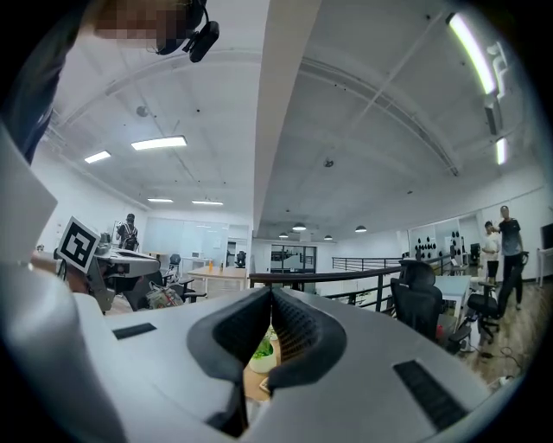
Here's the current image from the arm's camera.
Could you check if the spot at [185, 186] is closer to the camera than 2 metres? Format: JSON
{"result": false}
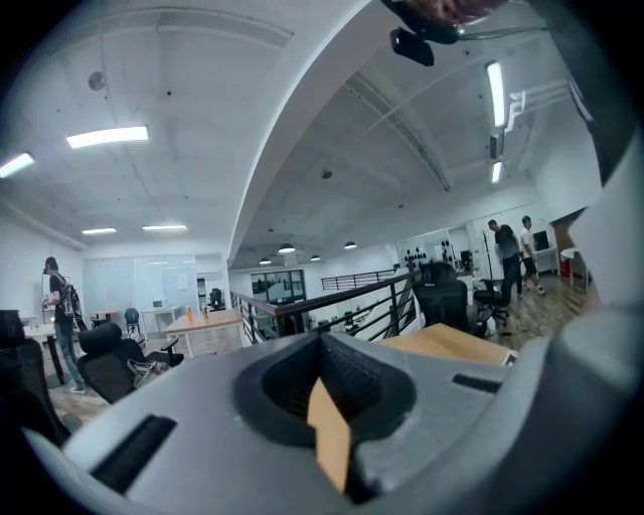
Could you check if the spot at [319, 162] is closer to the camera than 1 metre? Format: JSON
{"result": false}
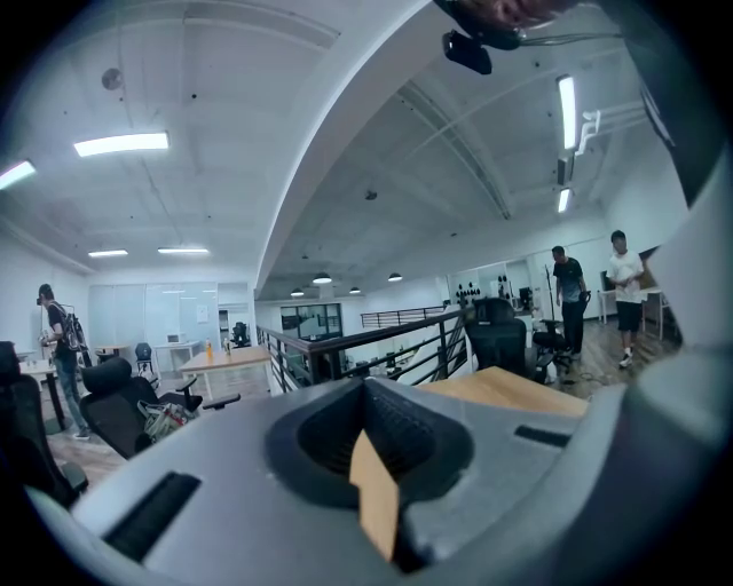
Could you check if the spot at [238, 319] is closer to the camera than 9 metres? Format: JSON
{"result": true}
